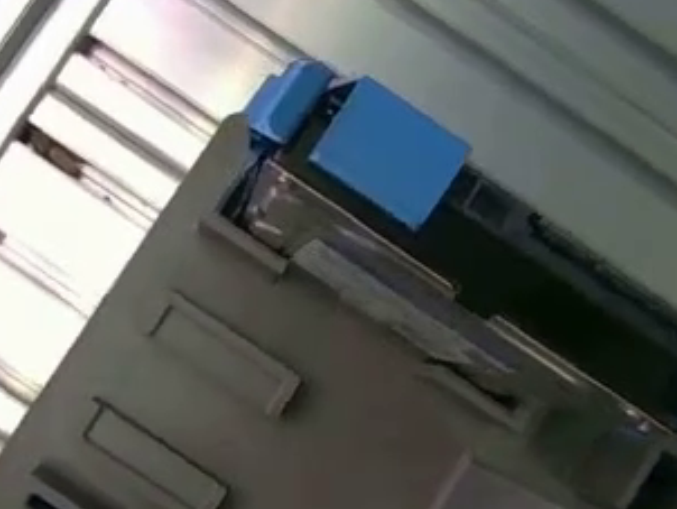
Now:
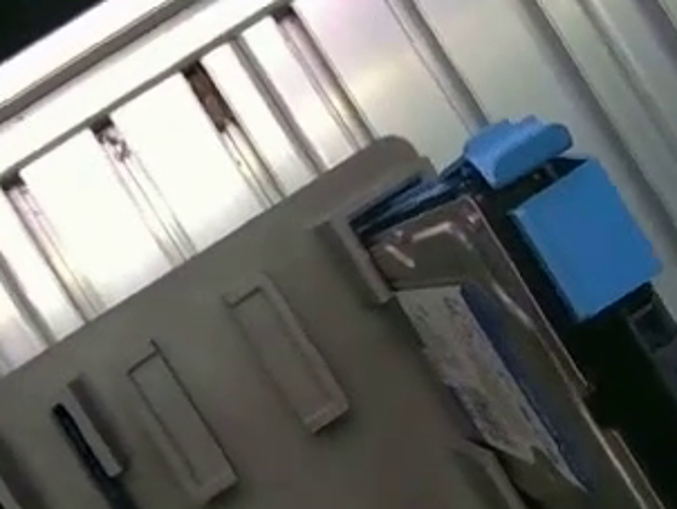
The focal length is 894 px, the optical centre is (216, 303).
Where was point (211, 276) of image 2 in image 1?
[123, 315]
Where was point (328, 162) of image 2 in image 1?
[187, 163]
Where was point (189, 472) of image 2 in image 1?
[179, 503]
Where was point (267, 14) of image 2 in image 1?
[74, 52]
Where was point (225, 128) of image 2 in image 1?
[81, 173]
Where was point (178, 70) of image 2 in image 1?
[13, 139]
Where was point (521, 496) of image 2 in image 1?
[488, 395]
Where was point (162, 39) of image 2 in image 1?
out of view
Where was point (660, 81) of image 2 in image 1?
out of view
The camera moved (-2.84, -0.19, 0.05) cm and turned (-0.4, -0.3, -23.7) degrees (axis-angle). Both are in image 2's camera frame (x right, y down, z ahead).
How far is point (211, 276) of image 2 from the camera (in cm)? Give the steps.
Match in image 1: (123, 315)
Lens distortion: small
With the camera's turn undone = (123, 315) rotated by (0.4, 0.3, 23.7) degrees = (132, 272)
Disparity in x = 132 - 211 = -79 px
Pixels from centre = 132 - 216 = -84 px
Depth = (focal length · move right - pixels from centre · move ahead) / disparity = (894 · (-2.84) - (-84) · 0.05) / (-79) = (-2538.96 - (-4.2)) / (-79) = -2534.76 / (-79) = 32.1 cm
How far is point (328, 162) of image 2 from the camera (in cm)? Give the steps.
Match in image 1: (187, 163)
Lens distortion: small
With the camera's turn undone = (187, 163) rotated by (0.4, 0.3, 23.7) degrees = (252, 158)
Disparity in x = 252 - 328 = -76 px
Pixels from centre = 252 - 216 = 36 px
Depth = (focal length · move right - pixels from centre · move ahead) / disparity = (894 · (-2.84) - 36 · 0.05) / (-76) = (-2538.96 - 1.8) / (-76) = -2540.76 / (-76) = 33.4 cm
